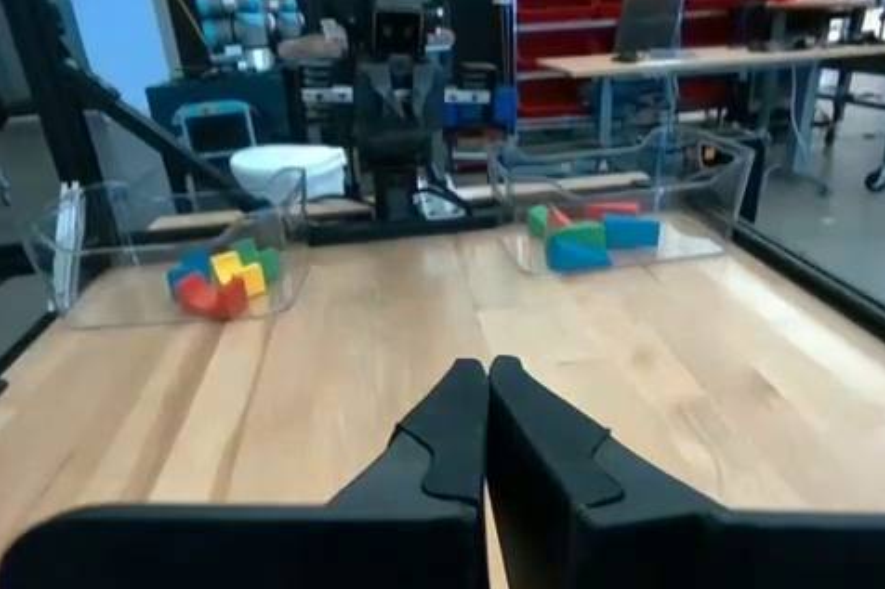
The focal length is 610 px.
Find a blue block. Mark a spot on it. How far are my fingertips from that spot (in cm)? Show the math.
Where the fingertips would meet: at (490, 378), depth ≈ 10.9 cm
Blue block: at (633, 233), depth ≈ 64.7 cm
Ahead = object depth - fingertip depth = 64.7 - 10.9 = 53.8 cm
Right of the fingertips ≈ 20.5 cm
Down from the fingertips ≈ -6.4 cm
Distance = √(ahead² + right² + down²) = √(53.8² + 20.5² + (-6.4)²) = 57.9 cm
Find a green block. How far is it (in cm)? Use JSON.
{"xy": [268, 257], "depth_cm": 57.6}
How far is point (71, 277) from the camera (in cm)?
64.1
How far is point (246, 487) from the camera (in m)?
0.371
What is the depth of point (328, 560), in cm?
3.5
